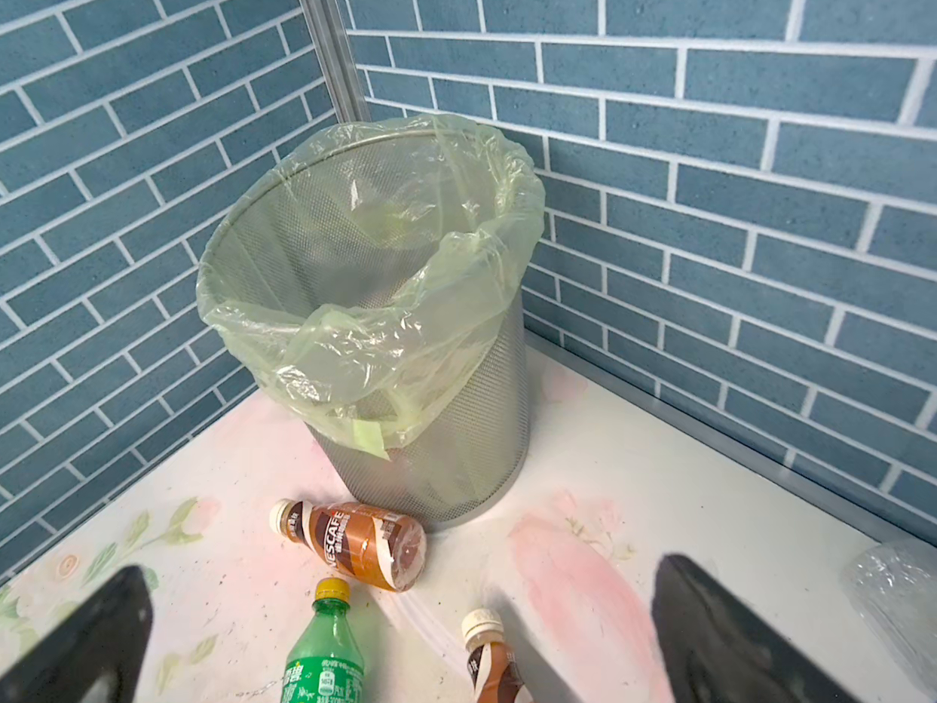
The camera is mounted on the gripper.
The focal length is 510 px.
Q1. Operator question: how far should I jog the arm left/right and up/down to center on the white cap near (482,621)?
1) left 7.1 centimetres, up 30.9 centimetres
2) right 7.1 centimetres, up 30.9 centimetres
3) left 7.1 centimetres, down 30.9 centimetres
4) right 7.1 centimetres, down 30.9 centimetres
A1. 4

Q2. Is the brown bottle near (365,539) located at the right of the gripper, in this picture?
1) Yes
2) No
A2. 2

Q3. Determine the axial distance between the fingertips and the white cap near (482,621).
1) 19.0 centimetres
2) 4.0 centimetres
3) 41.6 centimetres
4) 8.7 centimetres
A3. 1

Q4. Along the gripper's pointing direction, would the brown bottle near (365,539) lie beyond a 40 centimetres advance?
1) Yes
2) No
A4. 2

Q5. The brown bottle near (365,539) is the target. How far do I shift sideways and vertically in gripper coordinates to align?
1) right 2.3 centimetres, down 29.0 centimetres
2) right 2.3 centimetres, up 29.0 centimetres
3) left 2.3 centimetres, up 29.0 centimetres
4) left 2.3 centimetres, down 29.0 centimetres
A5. 4

